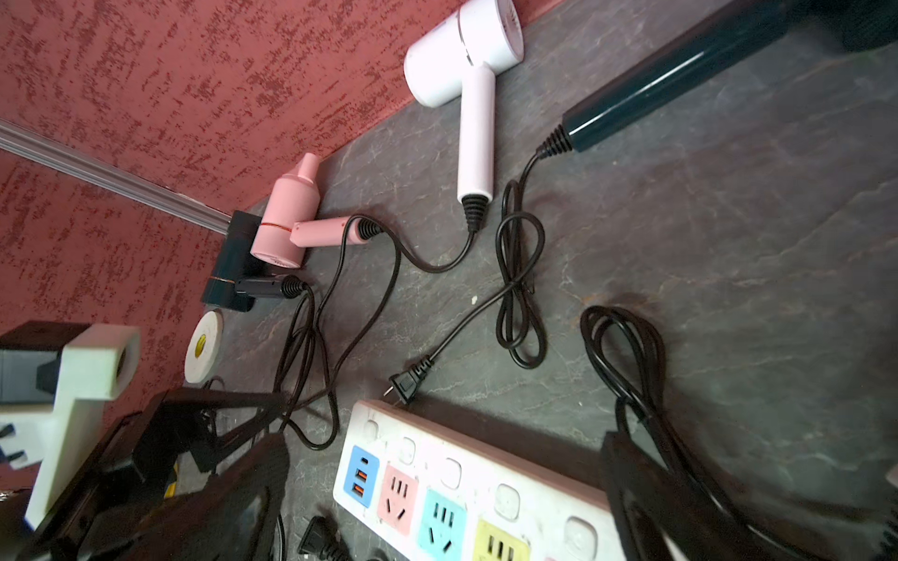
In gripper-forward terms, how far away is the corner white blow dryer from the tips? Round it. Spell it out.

twelve inches

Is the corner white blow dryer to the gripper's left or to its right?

right

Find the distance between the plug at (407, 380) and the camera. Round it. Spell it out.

eleven inches

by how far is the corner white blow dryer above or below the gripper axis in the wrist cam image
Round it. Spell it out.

up by five inches

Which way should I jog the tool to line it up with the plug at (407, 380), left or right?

left

